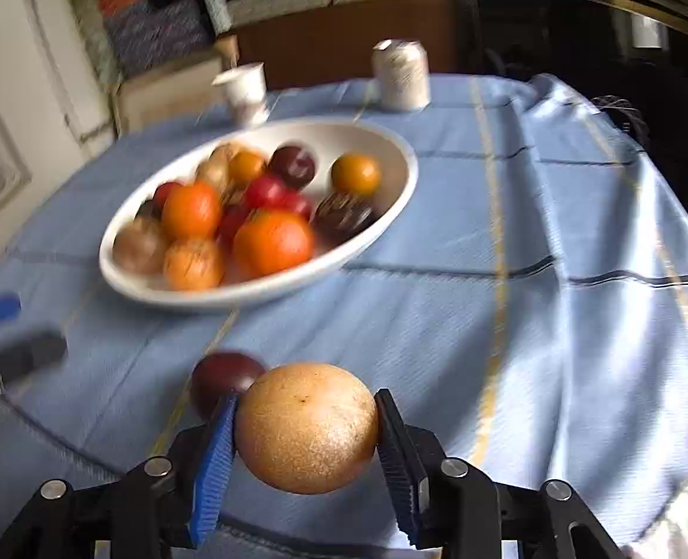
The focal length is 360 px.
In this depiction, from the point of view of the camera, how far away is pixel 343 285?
0.223 metres

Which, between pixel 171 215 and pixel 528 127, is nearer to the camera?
pixel 171 215

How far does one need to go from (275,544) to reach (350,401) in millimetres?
78

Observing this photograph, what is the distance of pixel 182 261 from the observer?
20.1cm

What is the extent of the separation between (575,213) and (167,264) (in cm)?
29.4

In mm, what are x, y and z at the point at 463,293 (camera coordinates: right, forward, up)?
(70, 204, -7)

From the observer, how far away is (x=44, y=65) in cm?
92.4

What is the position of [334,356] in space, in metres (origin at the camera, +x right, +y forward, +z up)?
(-0.005, 0.187, -0.040)

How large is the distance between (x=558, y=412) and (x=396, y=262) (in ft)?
0.441

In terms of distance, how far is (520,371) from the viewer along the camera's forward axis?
147 mm

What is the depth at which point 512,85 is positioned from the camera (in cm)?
46.2

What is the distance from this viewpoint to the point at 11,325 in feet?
0.844

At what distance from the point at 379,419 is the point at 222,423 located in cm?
4.8

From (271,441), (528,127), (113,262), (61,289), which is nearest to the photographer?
(271,441)

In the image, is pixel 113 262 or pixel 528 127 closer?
pixel 113 262

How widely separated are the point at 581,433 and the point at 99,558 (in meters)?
0.237

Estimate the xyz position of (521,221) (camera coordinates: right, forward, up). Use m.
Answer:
(0.127, 0.237, 0.042)

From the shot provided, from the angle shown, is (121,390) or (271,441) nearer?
(271,441)

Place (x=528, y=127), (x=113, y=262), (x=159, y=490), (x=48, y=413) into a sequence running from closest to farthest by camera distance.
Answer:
(x=159, y=490), (x=48, y=413), (x=113, y=262), (x=528, y=127)

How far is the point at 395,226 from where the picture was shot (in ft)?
0.844

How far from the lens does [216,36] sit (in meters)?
1.133

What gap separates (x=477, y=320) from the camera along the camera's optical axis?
0.618 ft

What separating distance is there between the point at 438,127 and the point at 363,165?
0.185m
